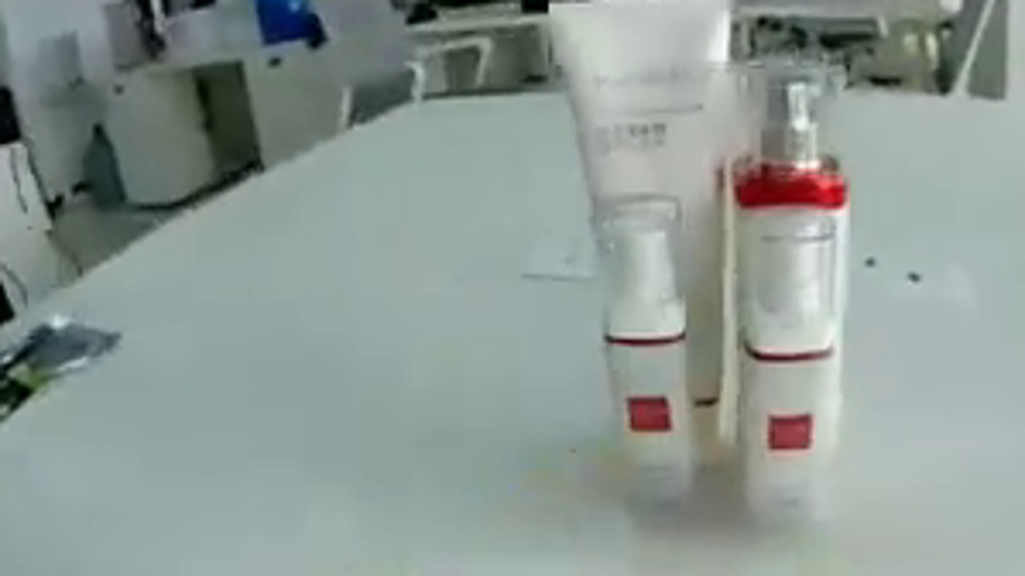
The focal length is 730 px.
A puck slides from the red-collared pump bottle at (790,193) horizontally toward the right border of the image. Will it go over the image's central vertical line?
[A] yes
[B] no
[B]
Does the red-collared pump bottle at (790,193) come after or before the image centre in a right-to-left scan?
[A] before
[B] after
[A]
